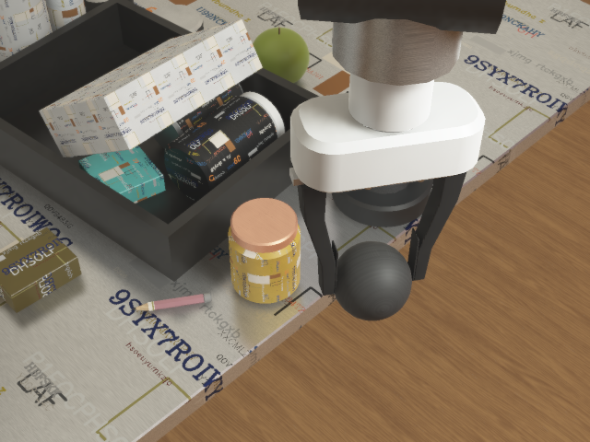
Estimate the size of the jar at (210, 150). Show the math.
True span ~ 15.7 cm
Edges: (172, 180), (271, 103)
Span in the image = sqrt((271 - 172)**2 + (180 - 103)**2) = 125 px
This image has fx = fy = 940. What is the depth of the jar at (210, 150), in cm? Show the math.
Distance from the camera = focal length * true span / span in the image = 940 * 15.7 / 125 = 118.1 cm
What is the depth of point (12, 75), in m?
1.26
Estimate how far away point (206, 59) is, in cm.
110.1
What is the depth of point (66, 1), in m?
1.31
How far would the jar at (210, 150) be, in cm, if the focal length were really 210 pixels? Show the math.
Distance from the camera = focal length * true span / span in the image = 210 * 15.7 / 125 = 26.4 cm
